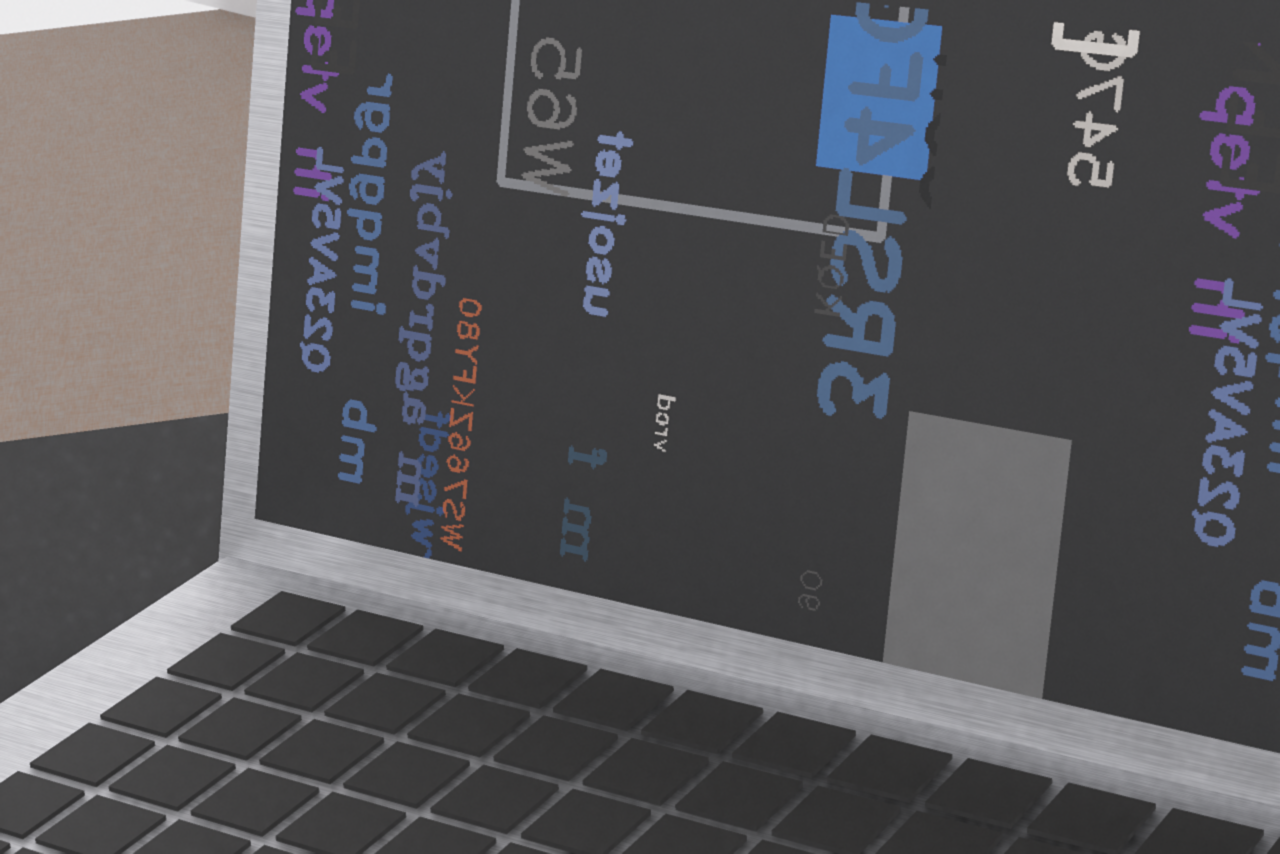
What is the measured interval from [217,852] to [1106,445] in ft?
0.544

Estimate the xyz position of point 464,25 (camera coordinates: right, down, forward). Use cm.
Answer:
(-3.3, -7.6, 57.3)

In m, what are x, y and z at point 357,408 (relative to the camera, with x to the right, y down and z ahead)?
(-0.056, -0.004, 0.595)

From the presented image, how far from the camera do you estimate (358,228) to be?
0.591 metres

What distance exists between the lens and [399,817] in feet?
1.695

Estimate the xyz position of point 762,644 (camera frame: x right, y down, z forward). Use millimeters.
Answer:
(22, 40, 551)

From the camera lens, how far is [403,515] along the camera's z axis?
0.591m

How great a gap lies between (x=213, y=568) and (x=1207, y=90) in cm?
23.1

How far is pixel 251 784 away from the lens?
1.741ft

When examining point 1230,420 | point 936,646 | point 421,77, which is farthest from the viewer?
point 421,77

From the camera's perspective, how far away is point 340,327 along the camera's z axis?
0.595 m

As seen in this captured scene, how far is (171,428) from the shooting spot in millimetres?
709

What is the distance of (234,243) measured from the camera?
11.470 ft

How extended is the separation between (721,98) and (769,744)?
117mm

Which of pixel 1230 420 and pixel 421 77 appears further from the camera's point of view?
pixel 421 77

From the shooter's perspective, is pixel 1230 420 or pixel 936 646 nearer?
pixel 1230 420

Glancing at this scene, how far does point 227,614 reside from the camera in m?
0.593

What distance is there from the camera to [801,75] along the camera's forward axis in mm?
535

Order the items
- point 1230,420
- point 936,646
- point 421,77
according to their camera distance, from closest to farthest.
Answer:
point 1230,420, point 936,646, point 421,77

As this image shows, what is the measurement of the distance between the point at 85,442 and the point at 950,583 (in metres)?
0.257

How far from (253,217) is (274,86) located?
0.027 metres

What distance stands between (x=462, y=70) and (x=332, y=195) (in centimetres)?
4.0

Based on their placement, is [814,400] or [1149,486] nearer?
[1149,486]
